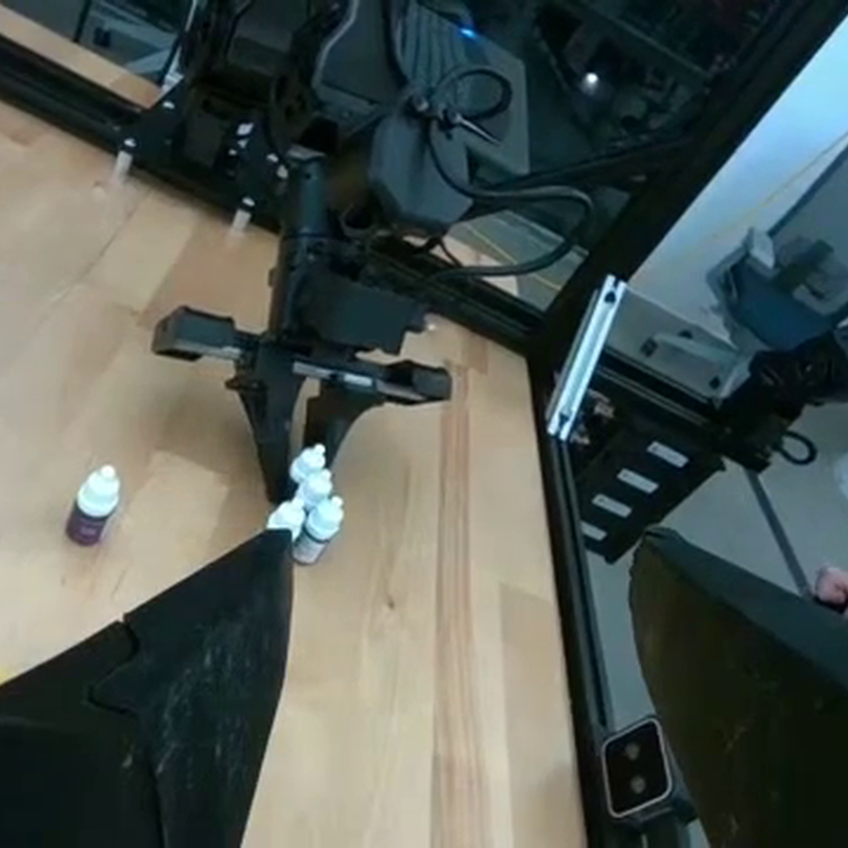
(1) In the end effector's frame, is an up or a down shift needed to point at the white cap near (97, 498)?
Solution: To aim directly at the white cap near (97, 498), the end effector must shift, in its own frame, down.
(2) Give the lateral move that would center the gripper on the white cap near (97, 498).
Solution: 14.0 cm left to line up with the white cap near (97, 498).
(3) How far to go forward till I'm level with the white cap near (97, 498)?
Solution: Around 23.1 cm forward.
